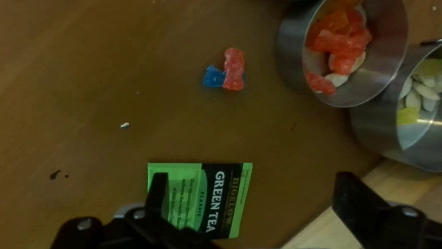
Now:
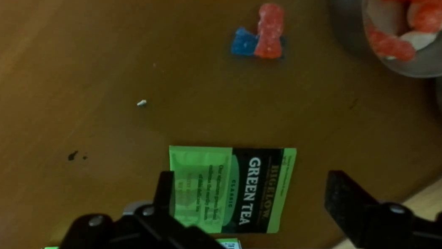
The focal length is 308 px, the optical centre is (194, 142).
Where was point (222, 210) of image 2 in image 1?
[192, 219]
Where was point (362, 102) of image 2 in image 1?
[300, 125]
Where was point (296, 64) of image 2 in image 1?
[252, 95]
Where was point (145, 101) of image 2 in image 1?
[127, 123]
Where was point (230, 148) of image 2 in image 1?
[199, 163]
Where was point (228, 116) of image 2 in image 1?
[198, 136]
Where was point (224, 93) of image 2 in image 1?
[196, 117]
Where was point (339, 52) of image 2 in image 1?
[283, 86]
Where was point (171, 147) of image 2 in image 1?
[149, 164]
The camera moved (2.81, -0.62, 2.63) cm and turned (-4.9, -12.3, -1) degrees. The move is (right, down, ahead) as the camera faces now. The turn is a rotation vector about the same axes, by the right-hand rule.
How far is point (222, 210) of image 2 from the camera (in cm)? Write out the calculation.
In image 1: (192, 219)
Lens distortion: small
Without the rotation = (192, 219) rotated by (4.9, 12.3, 1) degrees = (257, 193)
Disparity in x = 257 - 222 = 35 px
Pixels from centre = 257 - 194 = 63 px
Depth = (focal length * move right - pixels from centre * move ahead) / disparity = (308 * 2.81 - 63 * 2.63) / 35 = (865.48 - 165.69) / 35 = 699.79 / 35 = 20.0 cm
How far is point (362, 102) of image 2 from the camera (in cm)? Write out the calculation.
In image 1: (300, 125)
Lens distortion: small
Without the rotation = (300, 125) rotated by (4.9, 12.3, 1) degrees = (383, 98)
Disparity in x = 383 - 362 = 21 px
Pixels from centre = 383 - 194 = 189 px
Depth = (focal length * move right - pixels from centre * move ahead) / disparity = (308 * 2.81 - 189 * 2.63) / 21 = (865.48 - 497.07) / 21 = 368.41 / 21 = 17.5 cm
